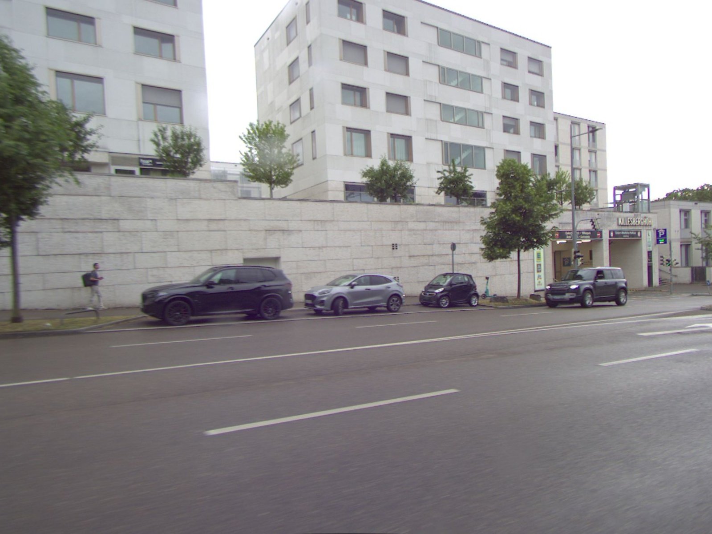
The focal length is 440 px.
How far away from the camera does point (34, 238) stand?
56.3 ft

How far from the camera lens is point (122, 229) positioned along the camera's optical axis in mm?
18800

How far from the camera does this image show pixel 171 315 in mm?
13041

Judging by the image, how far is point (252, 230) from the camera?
71.9 ft

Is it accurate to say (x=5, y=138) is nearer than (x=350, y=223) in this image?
Yes

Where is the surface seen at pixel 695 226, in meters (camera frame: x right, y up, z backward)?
(38.63, 4.39, -50.24)

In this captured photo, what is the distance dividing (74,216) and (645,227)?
48123 mm

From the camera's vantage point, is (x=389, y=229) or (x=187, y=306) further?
(x=389, y=229)

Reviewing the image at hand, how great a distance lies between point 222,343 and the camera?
898 cm

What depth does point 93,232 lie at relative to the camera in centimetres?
1824

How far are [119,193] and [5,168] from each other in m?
8.35

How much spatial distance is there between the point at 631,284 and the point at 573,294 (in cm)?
2915

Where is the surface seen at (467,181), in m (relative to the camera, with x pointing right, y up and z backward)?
(9.48, 6.96, -37.25)

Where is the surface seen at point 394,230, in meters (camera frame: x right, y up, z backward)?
(2.38, 2.13, -26.84)

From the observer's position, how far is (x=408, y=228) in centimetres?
2745

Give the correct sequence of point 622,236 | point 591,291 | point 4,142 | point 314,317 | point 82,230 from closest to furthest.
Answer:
point 4,142 < point 314,317 < point 82,230 < point 591,291 < point 622,236

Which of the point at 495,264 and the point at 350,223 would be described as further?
the point at 495,264

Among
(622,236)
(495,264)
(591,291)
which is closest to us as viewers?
(591,291)

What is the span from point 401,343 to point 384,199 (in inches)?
759

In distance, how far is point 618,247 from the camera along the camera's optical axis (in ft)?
147

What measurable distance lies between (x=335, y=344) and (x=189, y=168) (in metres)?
19.8

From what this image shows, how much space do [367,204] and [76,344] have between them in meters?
18.5

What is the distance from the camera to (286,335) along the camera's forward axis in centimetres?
1018
